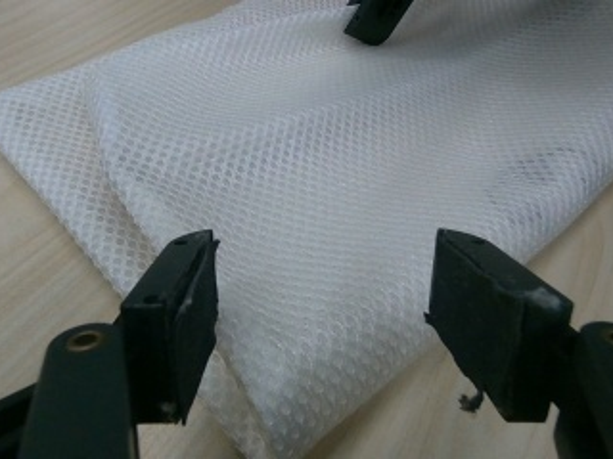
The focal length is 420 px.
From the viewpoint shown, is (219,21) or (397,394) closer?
(397,394)

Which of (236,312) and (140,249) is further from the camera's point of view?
(140,249)

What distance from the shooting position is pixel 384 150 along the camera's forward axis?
0.598 feet

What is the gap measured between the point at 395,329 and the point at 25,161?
0.155 metres

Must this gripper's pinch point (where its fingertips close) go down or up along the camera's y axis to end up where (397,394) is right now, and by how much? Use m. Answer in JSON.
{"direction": "down", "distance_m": 0.045}

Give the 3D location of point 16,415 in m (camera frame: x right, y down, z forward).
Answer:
(-0.044, 0.028, 0.061)

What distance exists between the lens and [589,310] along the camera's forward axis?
0.162 metres

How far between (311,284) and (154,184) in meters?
0.074

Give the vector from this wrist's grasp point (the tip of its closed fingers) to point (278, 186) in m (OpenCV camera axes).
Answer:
(-0.016, -0.024, 0.050)

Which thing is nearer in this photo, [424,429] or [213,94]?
[424,429]

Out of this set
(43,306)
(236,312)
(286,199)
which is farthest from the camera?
(286,199)

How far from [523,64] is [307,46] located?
0.373ft

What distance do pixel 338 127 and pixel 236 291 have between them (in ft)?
0.314

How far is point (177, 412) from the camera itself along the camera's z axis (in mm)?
70

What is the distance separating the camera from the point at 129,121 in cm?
17.3

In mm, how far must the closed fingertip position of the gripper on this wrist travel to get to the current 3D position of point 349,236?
39

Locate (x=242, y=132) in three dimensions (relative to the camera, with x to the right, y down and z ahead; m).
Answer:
(-0.027, -0.040, 0.172)

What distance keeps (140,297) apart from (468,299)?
6.1 cm

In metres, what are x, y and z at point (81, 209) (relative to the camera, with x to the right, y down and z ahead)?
(-0.084, -0.008, 0.152)

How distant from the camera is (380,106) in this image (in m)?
0.195

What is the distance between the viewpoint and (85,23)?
222 mm

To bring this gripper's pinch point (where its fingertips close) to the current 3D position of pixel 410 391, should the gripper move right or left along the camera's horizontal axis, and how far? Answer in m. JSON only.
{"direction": "right", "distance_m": 0.028}

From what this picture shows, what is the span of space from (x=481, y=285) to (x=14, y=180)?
0.560 feet

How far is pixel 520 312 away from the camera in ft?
0.225

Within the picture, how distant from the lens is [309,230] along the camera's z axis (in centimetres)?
15.2

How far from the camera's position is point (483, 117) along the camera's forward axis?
0.199 metres

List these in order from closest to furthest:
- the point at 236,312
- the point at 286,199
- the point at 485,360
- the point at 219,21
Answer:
the point at 485,360, the point at 236,312, the point at 286,199, the point at 219,21
